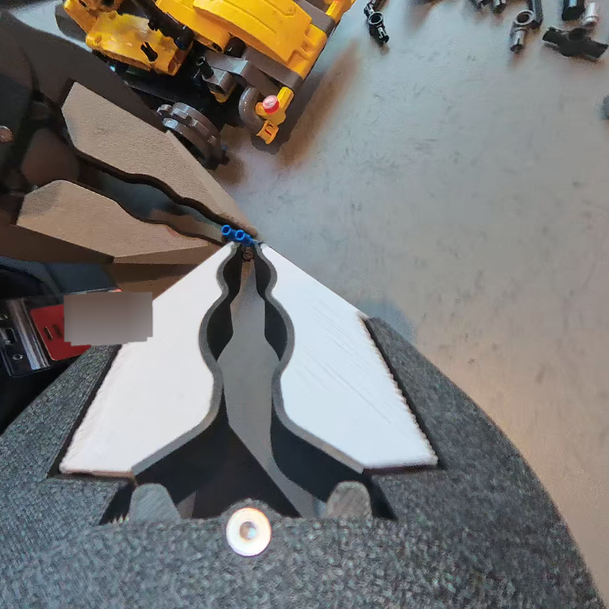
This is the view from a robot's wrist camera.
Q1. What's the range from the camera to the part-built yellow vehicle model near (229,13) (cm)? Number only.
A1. 16.5

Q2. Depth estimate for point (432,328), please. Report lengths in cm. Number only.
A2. 17.0

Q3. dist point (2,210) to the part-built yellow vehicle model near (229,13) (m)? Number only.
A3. 0.132

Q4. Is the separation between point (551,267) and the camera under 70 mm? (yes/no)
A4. No

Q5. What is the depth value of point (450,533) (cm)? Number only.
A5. 6.0

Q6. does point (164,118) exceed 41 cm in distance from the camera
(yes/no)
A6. No

